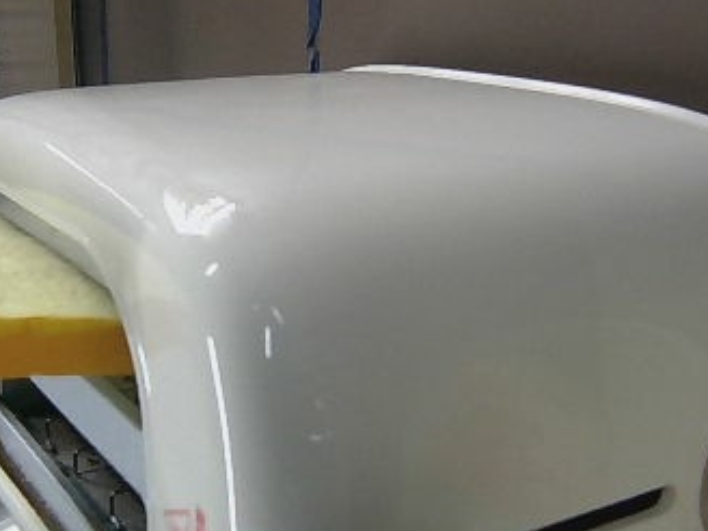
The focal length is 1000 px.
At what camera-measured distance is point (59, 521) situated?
10.50 inches

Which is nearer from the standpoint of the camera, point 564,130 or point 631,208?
point 631,208

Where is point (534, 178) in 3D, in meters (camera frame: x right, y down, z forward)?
(0.036, -0.018, 0.202)

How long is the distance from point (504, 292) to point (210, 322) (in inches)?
2.09

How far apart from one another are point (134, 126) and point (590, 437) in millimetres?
119

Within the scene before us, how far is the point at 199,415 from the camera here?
168mm

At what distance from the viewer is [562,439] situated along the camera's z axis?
18.3 centimetres

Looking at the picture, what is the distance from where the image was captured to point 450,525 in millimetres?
171

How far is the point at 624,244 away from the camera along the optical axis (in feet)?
0.66

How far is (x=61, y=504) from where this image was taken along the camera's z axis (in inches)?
10.43

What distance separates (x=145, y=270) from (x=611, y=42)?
0.17 m

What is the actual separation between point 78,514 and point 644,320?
15.0 centimetres

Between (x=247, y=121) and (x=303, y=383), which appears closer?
(x=303, y=383)

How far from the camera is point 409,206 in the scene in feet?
0.60

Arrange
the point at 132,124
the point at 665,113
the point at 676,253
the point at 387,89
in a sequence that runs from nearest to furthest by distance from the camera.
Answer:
the point at 676,253
the point at 132,124
the point at 665,113
the point at 387,89

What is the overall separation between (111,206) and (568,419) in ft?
0.31

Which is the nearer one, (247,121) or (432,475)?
(432,475)

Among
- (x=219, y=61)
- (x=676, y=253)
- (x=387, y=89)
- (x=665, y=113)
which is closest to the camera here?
(x=676, y=253)

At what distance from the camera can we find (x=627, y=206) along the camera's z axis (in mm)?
206

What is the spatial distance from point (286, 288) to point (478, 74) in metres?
0.17

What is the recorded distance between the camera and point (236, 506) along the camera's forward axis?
0.16 metres

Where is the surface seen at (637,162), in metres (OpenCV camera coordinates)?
(0.062, -0.022, 0.219)

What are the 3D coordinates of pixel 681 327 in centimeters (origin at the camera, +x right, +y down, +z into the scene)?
(6.5, 1.2, 20.1)
